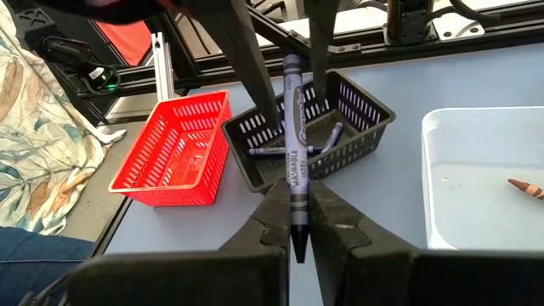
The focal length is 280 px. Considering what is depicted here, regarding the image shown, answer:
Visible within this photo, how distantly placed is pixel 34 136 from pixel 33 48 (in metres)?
1.493

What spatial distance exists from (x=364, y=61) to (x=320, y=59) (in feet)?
1.098

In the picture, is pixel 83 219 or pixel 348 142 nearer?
pixel 348 142

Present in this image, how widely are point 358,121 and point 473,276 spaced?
0.987 ft

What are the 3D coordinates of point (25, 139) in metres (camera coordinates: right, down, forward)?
(-1.397, -0.072, 1.573)

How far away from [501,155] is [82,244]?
2.714 feet

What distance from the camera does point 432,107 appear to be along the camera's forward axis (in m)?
0.326

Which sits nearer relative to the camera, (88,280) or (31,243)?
(88,280)

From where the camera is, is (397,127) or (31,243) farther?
(31,243)

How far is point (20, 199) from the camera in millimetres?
1583

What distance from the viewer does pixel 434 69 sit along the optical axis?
369 mm

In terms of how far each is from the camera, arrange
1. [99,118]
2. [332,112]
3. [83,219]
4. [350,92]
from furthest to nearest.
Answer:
[99,118]
[83,219]
[332,112]
[350,92]

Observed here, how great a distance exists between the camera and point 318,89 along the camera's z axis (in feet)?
0.416

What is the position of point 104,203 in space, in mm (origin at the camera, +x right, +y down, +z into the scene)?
(-970, 301, 1616)

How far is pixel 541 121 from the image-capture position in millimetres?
220

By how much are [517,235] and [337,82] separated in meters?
0.223

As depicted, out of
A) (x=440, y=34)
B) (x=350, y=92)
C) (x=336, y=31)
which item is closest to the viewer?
(x=350, y=92)

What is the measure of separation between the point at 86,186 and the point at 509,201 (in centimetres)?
207.4

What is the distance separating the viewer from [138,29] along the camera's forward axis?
251.5 centimetres

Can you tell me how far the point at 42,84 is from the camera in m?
1.615

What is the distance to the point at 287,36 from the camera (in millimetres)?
427

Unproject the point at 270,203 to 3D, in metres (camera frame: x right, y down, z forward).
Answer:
(0.000, 0.016, 0.085)

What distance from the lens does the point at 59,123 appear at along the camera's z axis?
1724mm
